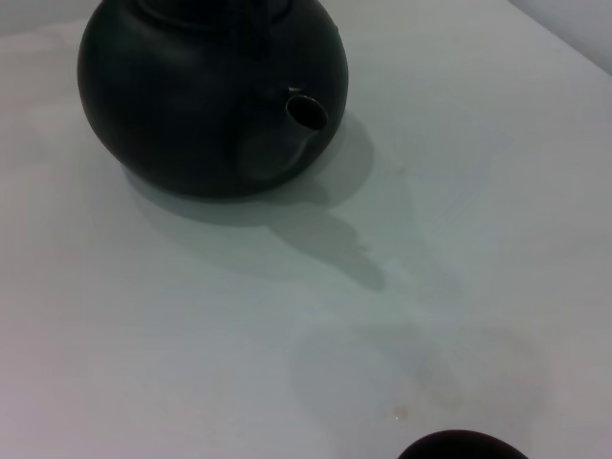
Q: What's the depth of the surface at (492, 145) in this frame, in cm?
A: About 34.3 cm from the camera.
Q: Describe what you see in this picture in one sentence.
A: A rounded black teapot with a short spout sits on a pale, smooth surface, with soft shadows around it and the curved top of another dark shape at the bottom edge.
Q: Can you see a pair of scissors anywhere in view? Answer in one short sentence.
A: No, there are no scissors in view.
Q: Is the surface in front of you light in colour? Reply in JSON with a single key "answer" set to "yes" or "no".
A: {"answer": "yes"}
Q: Tell me how much more distant the surface at (194, 202) is than the point seen at (401, 413). Report lengths in cm.
A: Looks like 7.7 cm.
Q: Give me the depth of the surface at (136, 218). Report lengths in cm.
A: Depth: 28.6 cm.
Q: Depth check: is the teapot seen at (192, 86) in front of the surface at (461, 217) from the camera's point of view?
A: yep
